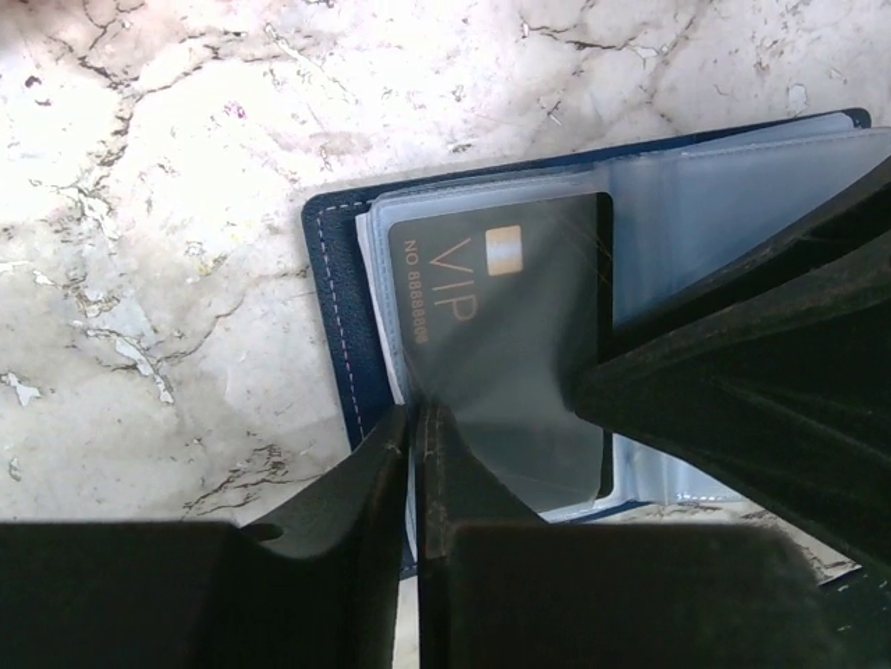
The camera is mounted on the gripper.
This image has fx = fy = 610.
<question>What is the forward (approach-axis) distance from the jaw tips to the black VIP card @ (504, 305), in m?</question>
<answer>0.018 meters</answer>
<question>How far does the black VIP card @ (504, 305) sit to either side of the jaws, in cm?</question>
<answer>2.2 centimeters to the right</answer>
